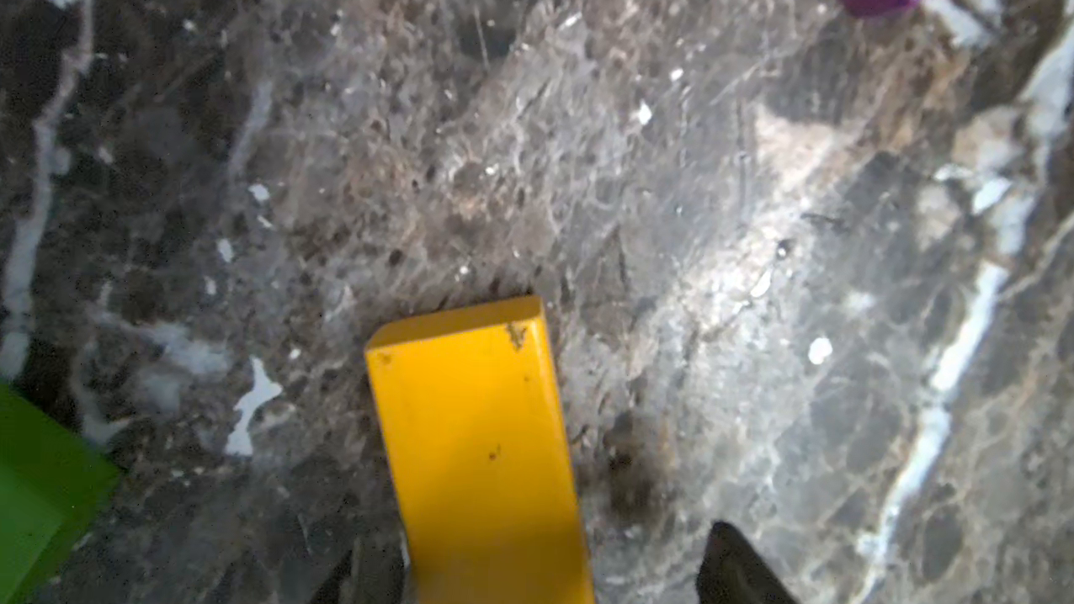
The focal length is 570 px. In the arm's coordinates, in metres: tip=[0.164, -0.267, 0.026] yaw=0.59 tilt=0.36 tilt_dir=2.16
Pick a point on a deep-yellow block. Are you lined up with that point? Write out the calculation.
Deep-yellow block: at (491, 482)
Where the gripper would land: (540, 548)
Error right in the image ≈ -0.008 m
Error up in the image ≈ 0.011 m
Image right, in the arm's axes = (cos(yaw), sin(yaw)) = (cos(0.59), sin(0.59)) = (0.831, 0.556)
Image up, in the arm's axes = (-sin(yaw), cos(yaw)) = (-0.556, 0.831)
Move = error right * image right + error up * image up = -0.008 * (0.831, 0.556) + 0.011 * (-0.556, 0.831) = (-0.013, 0.005) m
Goal = tip + move = (0.164, -0.267) + (-0.013, 0.005) = (0.151, -0.262) m
Distance to move = sqrt((-0.013)^2 + 0.005^2) = 0.014 m
Lined up (within 0.02 m)? 0.014 < 0.02, so yes
